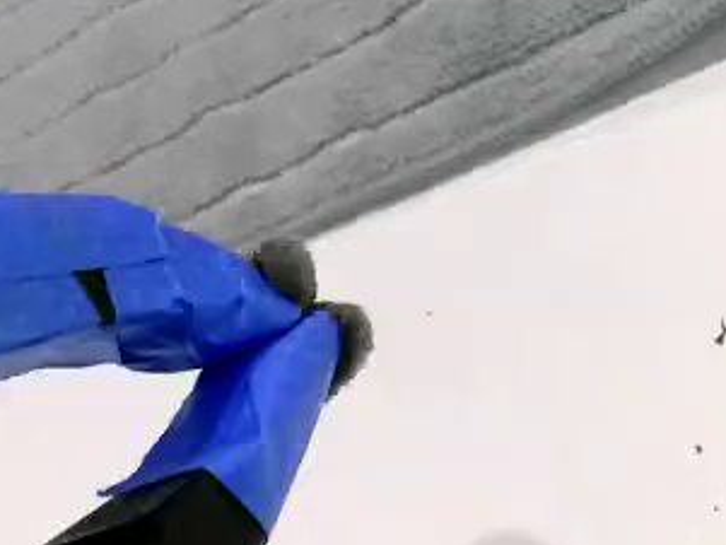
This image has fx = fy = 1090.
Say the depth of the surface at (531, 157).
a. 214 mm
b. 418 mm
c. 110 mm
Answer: a. 214 mm
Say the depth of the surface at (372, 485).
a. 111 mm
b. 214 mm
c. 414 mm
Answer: b. 214 mm
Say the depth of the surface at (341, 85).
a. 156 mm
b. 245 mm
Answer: b. 245 mm
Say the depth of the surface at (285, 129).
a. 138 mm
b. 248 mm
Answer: b. 248 mm
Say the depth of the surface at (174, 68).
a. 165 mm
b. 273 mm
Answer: b. 273 mm
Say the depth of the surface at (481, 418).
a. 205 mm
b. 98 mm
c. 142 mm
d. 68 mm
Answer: a. 205 mm
